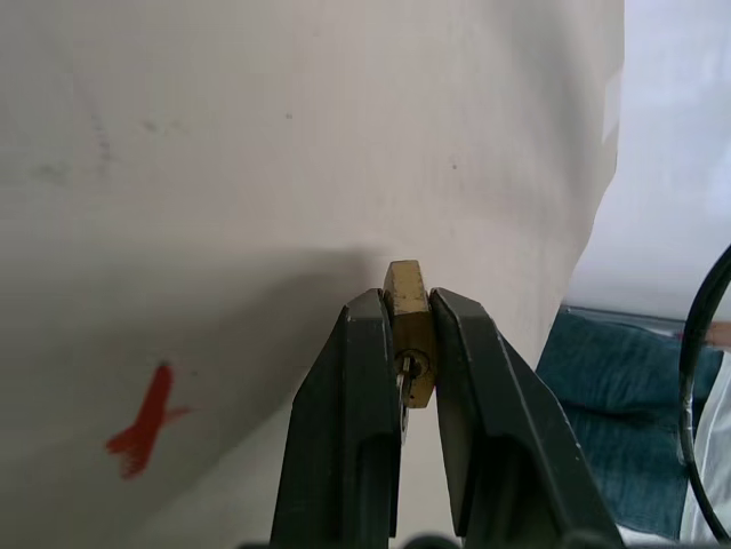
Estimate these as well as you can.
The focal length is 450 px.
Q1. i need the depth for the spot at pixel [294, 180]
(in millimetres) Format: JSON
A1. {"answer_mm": 87}

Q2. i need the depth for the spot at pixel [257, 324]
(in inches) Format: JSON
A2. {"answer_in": 3.3}

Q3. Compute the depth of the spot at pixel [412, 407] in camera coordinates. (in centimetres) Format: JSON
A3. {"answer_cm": 9.1}

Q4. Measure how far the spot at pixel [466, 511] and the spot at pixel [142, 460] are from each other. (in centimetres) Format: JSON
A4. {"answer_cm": 5.0}

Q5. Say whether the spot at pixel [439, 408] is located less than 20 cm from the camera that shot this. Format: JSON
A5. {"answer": true}

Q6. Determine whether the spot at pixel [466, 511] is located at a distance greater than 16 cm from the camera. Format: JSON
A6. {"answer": false}

